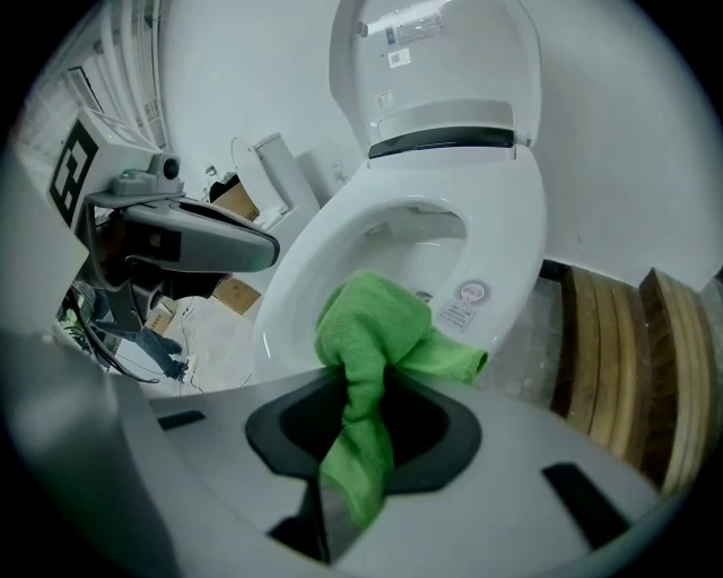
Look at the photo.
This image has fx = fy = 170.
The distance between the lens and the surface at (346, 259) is 14.7 inches.
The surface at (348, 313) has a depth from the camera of 4.1 inches.
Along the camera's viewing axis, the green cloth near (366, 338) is 3.9 inches out.
